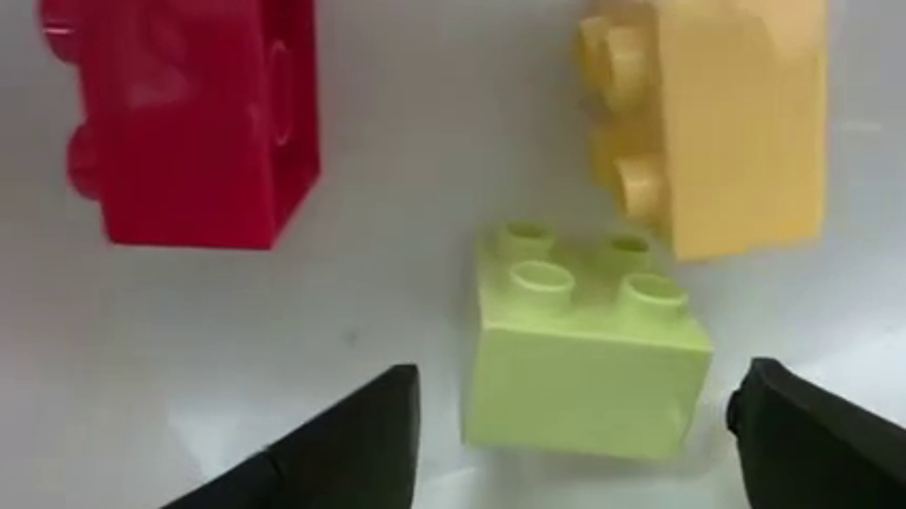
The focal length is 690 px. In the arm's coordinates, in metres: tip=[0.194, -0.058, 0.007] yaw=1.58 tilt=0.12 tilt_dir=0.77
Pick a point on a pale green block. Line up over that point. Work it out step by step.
Pale green block: at (595, 350)
Spot straight below the gripper: (576, 389)
Offset right in the picture ≈ 0.001 m
Offset up in the picture ≈ 0.013 m
Picture right, in the arm's axes = (cos(yaw), sin(yaw)) = (cos(1.58), sin(1.58)) = (-0.009, 1.000)
Picture up, in the arm's axes = (-sin(yaw), cos(yaw)) = (-1.000, -0.009)
Move = offset right × picture right + offset up × picture up = 0.001 × (-0.009, 1.000) + 0.013 × (-1.000, -0.009) = (-0.013, 0.001) m
Target = tip + move = (0.194, -0.058) + (-0.013, 0.001) = (0.181, -0.057) m
Length of the move = √((-0.013)² + 0.001²) = 0.013 m
Lined up before moving (within 0.02 m)? 0.013 < 0.02, so yes
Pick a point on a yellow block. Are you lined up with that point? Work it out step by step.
Yellow block: at (703, 47)
Spot straight below the gripper: (576, 389)
Offset right in the picture ≈ 0.010 m
Offset up in the picture ≈ 0.054 m
Picture right, in the arm's axes = (cos(yaw), sin(yaw)) = (cos(1.58), sin(1.58)) = (-0.009, 1.000)
Picture up, in the arm's axes = (-sin(yaw), cos(yaw)) = (-1.000, -0.009)
Move = offset right × picture right + offset up × picture up = 0.010 × (-0.009, 1.000) + 0.054 × (-1.000, -0.009) = (-0.054, 0.010) m
Target = tip + move = (0.194, -0.058) + (-0.054, 0.010) = (0.140, -0.048) m
Length of the move = √((-0.054)² + 0.010²) = 0.055 m
Lined up (within 0.02 m)? 0.055 ≥ 0.02, so no
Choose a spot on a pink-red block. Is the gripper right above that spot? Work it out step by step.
Pink-red block: at (179, 30)
Spot straight below the gripper: (576, 389)
Offset right in the picture ≈ -0.047 m
Offset up in the picture ≈ 0.055 m
Picture right, in the arm's axes = (cos(yaw), sin(yaw)) = (cos(1.58), sin(1.58)) = (-0.009, 1.000)
Picture up, in the arm's axes = (-sin(yaw), cos(yaw)) = (-1.000, -0.009)
Move = offset right × picture right + offset up × picture up = -0.047 × (-0.009, 1.000) + 0.055 × (-1.000, -0.009) = (-0.055, -0.047) m
Target = tip + move = (0.194, -0.058) + (-0.055, -0.047) = (0.139, -0.105) m
Length of the move = √((-0.055)² + (-0.047)²) = 0.072 m
Lined up (within 0.02 m)? 0.072 ≥ 0.02, so no
